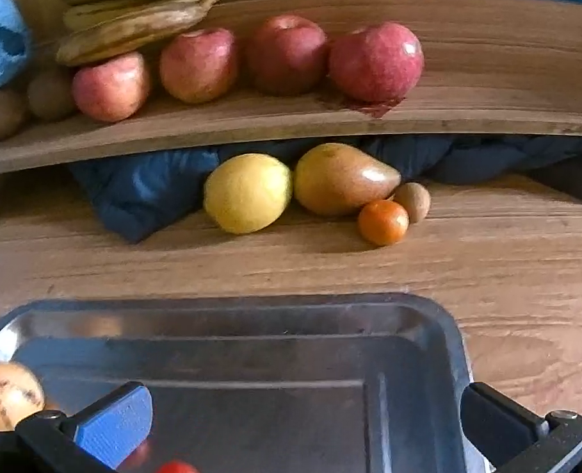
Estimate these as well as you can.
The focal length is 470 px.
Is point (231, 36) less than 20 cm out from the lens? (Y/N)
N.
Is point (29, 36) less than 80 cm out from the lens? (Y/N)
Y.
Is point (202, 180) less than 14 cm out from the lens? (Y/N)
N.
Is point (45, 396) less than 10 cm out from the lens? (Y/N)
N.
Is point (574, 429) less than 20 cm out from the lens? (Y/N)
Y.
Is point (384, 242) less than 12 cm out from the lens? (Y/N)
N.
